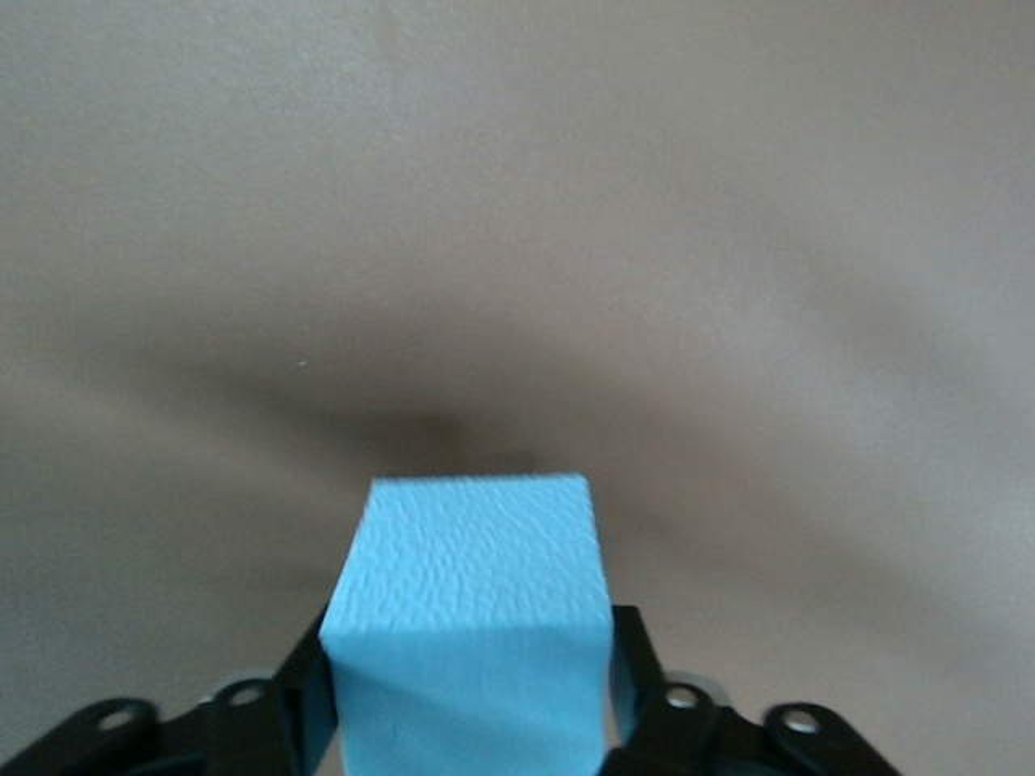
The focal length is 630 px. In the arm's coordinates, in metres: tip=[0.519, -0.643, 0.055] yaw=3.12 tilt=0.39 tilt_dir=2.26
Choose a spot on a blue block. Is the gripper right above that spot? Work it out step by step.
Blue block: pixel (464, 624)
Where the gripper would land: (483, 631)
Error right in the picture ≈ -0.009 m
Error up in the picture ≈ 0.028 m
Picture right, in the arm's axes = (cos(yaw), sin(yaw)) = (cos(3.12), sin(3.12)) = (-1.000, 0.022)
Picture up, in the arm's axes = (-sin(yaw), cos(yaw)) = (-0.022, -1.000)
Move = error right * picture right + error up * picture up = -0.009 * (-1.000, 0.022) + 0.028 * (-0.022, -1.000) = (0.008, -0.028) m
Goal = tip + move = (0.519, -0.643) + (0.008, -0.028) = (0.527, -0.671) m
Length of the move = sqrt(0.008^2 + (-0.028)^2) = 0.029 m
Lined up (within 0.02 m)? 0.029 >= 0.02, so no
